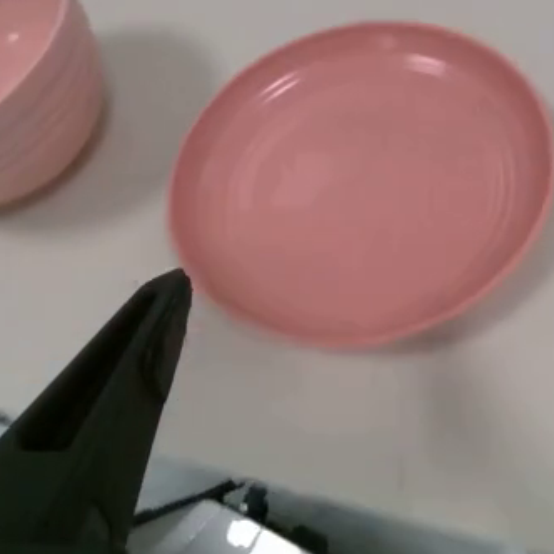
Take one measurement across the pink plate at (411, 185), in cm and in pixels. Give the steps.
Real span ≈ 16.5 cm
Opposite edges: (172, 185), (553, 185)
Span in the image = 553 - 172 = 381 px
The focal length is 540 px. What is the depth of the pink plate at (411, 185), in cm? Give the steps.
Distance from the camera = focal length × real span / span in the image = 540 × 16.5 / 381 = 23.4 cm
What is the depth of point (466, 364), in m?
0.204
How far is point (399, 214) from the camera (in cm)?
23.7
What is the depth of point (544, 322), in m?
0.204
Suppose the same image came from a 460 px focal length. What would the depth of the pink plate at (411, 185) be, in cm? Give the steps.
Distance from the camera = focal length × real span / span in the image = 460 × 16.5 / 381 = 19.9 cm
